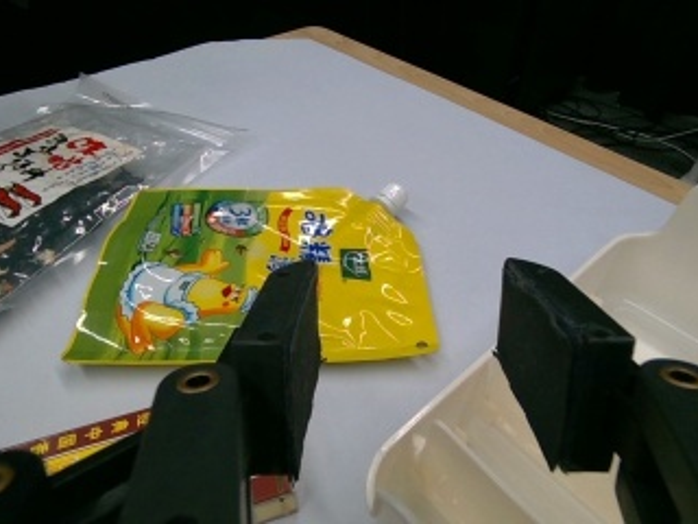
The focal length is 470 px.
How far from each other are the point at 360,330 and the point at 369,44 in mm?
1475

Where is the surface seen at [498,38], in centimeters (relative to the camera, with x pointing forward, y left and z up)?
(150.9, -48.5, 72.4)

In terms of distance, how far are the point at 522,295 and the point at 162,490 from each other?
66mm

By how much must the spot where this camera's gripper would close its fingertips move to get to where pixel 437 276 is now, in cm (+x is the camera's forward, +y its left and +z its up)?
(20.2, -4.5, -0.1)

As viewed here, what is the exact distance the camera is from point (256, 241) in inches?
12.36

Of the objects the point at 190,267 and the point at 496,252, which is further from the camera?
the point at 496,252

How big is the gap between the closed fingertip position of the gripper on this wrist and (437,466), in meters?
0.105

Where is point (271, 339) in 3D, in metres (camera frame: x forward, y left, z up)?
(0.073, 0.012, -0.012)

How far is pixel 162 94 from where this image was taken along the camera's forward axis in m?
0.502

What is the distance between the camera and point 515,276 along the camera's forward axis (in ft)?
0.301

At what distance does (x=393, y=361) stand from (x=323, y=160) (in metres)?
0.212

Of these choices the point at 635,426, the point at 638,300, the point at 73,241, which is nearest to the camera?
the point at 635,426

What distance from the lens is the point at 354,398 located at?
251 mm

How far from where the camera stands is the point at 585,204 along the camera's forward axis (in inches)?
14.49

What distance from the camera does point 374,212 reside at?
334 millimetres

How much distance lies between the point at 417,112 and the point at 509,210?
0.168 metres

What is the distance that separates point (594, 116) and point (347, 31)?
3.407 ft

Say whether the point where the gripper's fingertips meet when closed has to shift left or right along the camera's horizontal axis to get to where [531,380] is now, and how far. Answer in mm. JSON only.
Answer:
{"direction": "right", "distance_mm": 19}

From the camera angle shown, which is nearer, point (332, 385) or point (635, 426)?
point (635, 426)

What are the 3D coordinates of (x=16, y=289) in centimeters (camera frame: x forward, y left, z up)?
(29.5, 20.2, -1.7)

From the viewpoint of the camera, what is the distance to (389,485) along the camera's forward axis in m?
0.178

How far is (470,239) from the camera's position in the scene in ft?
1.115

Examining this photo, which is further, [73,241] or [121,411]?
[73,241]

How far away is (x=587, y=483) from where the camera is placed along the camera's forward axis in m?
0.195

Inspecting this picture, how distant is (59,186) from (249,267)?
0.171m

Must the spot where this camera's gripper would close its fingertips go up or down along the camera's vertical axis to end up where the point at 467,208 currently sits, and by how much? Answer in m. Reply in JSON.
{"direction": "up", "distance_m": 0.050}

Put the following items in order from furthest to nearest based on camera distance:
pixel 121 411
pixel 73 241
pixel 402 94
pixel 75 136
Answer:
pixel 402 94, pixel 75 136, pixel 73 241, pixel 121 411
